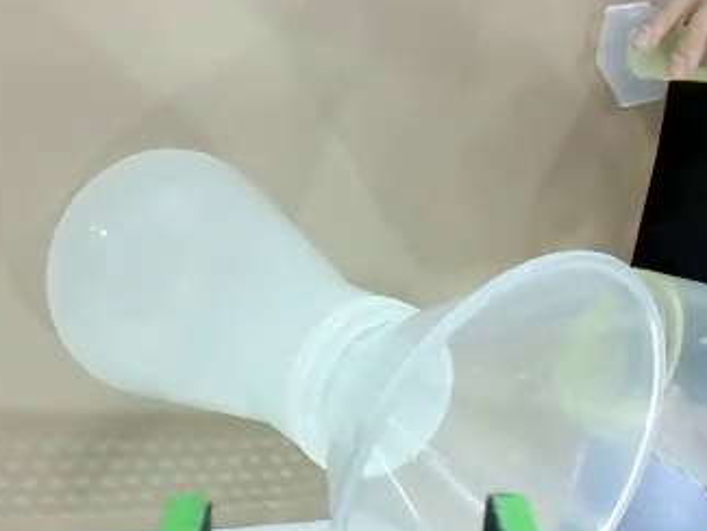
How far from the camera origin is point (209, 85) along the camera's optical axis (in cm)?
33.1

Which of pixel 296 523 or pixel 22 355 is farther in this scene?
pixel 296 523

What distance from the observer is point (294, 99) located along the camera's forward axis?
35.4cm

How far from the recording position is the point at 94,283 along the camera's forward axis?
1.010ft

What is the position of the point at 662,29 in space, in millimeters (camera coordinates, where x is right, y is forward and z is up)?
(171, 404, 134)

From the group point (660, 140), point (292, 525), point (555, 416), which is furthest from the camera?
point (660, 140)

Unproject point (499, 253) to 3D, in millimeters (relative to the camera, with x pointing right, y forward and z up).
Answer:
(83, 446, 8)

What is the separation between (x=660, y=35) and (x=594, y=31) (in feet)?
0.19

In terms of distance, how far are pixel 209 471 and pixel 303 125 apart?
17.0 cm

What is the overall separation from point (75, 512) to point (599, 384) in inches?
10.01

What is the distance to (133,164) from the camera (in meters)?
0.32

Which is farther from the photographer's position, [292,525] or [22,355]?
[292,525]

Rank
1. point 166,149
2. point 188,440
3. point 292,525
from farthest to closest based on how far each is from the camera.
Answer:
1. point 292,525
2. point 188,440
3. point 166,149

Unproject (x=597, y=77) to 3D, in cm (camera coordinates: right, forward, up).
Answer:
(15.1, 46.4, 11.8)

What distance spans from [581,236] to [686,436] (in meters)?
0.17

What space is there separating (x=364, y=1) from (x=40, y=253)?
0.623ft

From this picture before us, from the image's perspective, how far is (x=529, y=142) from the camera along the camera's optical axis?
442 mm

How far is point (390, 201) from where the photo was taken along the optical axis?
0.40 metres

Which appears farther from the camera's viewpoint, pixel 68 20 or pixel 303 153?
pixel 303 153

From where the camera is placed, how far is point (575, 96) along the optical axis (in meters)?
0.46

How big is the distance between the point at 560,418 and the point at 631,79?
366 millimetres

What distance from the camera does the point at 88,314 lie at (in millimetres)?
309

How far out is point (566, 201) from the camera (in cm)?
46.7
